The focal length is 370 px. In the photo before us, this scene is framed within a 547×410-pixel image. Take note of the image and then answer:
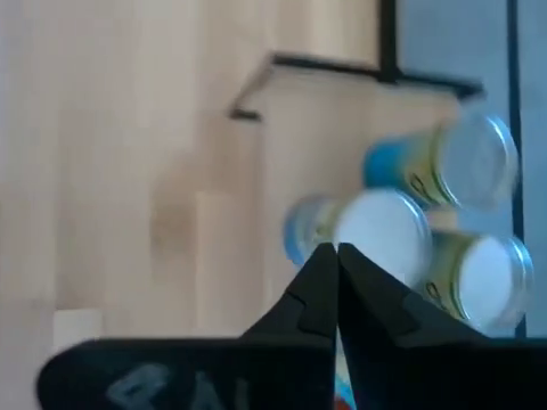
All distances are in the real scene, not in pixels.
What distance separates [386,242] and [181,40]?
33.9 cm

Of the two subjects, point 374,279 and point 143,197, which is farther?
point 143,197

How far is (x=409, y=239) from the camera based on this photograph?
22.9 centimetres

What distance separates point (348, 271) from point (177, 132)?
0.374 m

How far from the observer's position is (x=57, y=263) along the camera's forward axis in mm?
391

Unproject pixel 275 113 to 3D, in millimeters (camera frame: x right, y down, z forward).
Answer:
(2, -75, 303)

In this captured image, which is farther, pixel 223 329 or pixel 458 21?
pixel 458 21

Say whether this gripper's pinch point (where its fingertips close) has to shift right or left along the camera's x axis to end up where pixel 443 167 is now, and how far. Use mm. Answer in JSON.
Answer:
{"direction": "right", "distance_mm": 95}

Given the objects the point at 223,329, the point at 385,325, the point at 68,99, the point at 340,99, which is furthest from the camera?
the point at 223,329

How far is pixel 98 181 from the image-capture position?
1.318 ft

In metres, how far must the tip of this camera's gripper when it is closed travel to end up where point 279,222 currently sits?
0.196

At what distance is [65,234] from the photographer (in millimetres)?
393

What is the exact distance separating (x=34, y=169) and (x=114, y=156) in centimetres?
7.5

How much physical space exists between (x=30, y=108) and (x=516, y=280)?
18.17 inches

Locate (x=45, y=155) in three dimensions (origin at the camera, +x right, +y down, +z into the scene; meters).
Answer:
(-0.232, -0.050, 0.388)

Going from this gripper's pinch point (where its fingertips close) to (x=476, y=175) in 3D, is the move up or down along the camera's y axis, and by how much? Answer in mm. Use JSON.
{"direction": "up", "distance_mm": 38}

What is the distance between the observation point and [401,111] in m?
0.335

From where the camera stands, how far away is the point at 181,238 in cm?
42.5

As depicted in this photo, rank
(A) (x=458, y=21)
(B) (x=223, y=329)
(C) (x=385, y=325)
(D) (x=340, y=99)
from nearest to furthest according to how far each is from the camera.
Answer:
(C) (x=385, y=325), (D) (x=340, y=99), (B) (x=223, y=329), (A) (x=458, y=21)

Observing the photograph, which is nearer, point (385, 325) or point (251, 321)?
point (385, 325)

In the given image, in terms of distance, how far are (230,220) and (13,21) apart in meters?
0.296

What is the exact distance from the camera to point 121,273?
40.7 centimetres

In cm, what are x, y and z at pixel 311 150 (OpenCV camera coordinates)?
(3.3, -4.6, 31.2)

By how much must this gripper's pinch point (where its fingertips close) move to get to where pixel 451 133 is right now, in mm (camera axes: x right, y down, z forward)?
(101, -65, 129)

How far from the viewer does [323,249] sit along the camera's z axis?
0.327ft

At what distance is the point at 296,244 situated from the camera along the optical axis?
0.286m

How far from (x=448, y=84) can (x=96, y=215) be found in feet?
1.212
